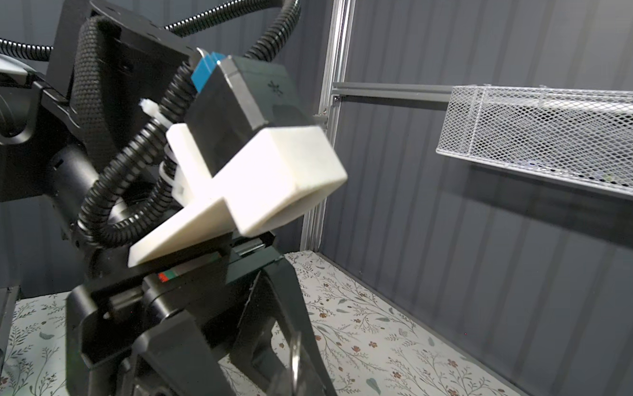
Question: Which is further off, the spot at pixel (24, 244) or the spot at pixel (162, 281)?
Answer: The spot at pixel (24, 244).

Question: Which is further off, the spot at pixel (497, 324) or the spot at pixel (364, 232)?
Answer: The spot at pixel (364, 232).

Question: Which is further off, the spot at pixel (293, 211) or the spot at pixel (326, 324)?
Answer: The spot at pixel (326, 324).

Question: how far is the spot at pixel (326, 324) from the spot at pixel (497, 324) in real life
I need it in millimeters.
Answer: 326 millimetres.

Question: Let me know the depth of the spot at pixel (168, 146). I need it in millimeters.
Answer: 117 millimetres.

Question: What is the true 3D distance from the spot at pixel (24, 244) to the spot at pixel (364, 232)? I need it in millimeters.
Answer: 773 millimetres.

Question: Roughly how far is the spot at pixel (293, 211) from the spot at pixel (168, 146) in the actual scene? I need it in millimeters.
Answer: 56 millimetres.

